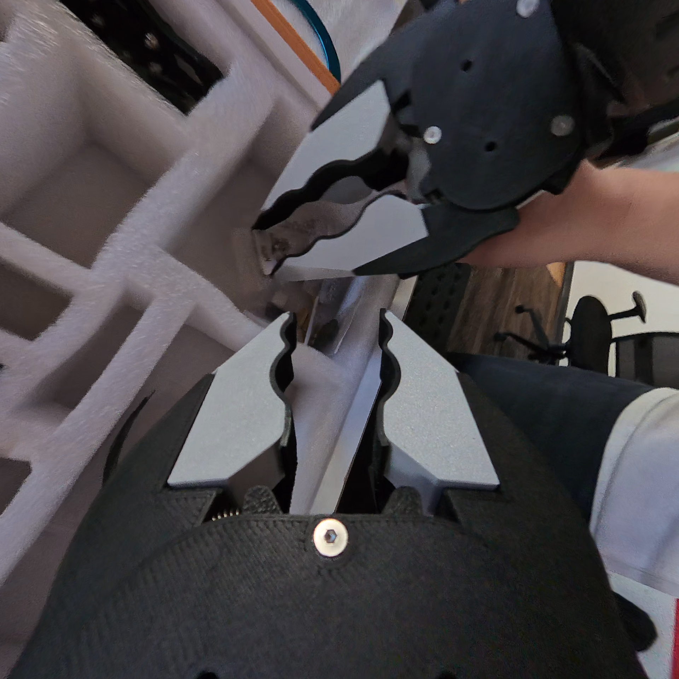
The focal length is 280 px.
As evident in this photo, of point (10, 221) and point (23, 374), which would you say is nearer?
point (23, 374)

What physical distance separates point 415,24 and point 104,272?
0.517 ft

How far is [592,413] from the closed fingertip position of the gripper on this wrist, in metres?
0.218

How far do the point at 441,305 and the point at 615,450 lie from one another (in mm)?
176

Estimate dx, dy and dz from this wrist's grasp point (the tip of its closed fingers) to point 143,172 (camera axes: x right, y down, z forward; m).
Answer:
(-0.115, -0.084, 0.015)

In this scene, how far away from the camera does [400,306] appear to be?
197 mm

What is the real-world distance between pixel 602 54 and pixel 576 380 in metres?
0.249

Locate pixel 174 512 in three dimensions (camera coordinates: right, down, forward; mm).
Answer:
(-33, 35, 58)

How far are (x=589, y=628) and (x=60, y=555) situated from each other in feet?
0.659

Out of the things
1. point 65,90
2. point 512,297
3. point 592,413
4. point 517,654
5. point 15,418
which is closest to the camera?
point 517,654

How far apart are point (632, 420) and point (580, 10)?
9.64 inches

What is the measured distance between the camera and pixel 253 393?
86mm

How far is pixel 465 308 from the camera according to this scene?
1.621 metres

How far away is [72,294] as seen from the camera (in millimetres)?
107

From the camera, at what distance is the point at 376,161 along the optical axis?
0.136 metres

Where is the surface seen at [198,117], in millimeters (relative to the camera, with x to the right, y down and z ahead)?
(-68, -107, 137)

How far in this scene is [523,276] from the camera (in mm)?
2147

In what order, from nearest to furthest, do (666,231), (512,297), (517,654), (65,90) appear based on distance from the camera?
(517,654), (65,90), (666,231), (512,297)

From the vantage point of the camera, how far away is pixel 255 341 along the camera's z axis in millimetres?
109

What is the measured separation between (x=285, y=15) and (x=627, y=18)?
31.0 centimetres

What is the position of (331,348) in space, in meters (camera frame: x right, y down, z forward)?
(-0.005, 0.006, 0.184)

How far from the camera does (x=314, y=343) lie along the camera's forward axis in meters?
0.209

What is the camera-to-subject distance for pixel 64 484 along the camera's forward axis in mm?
99

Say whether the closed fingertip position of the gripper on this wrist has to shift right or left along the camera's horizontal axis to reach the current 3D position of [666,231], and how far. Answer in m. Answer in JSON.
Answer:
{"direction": "right", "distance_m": 0.163}

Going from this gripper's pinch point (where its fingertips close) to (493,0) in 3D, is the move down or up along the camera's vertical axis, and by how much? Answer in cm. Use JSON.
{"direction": "up", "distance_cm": 10.3}

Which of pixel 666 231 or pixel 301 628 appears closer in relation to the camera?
pixel 301 628

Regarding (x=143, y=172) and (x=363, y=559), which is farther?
(x=143, y=172)
